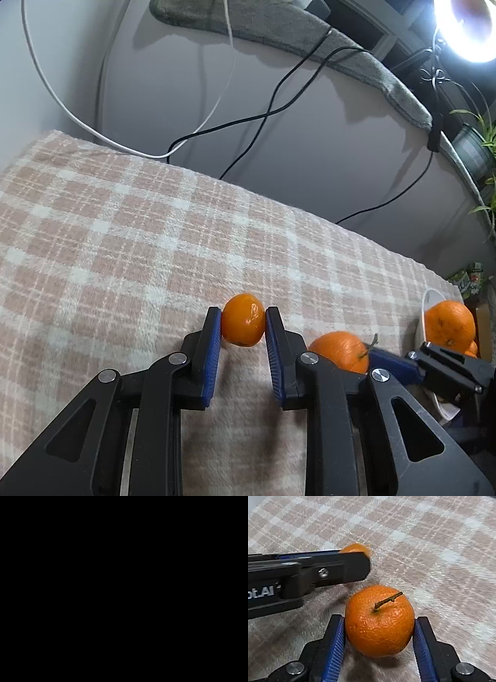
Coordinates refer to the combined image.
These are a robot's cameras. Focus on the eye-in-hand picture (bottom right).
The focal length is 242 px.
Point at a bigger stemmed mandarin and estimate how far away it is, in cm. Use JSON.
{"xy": [378, 622], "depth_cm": 10.8}
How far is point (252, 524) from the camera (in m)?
0.272
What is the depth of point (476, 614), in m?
0.141
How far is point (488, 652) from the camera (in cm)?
12.4
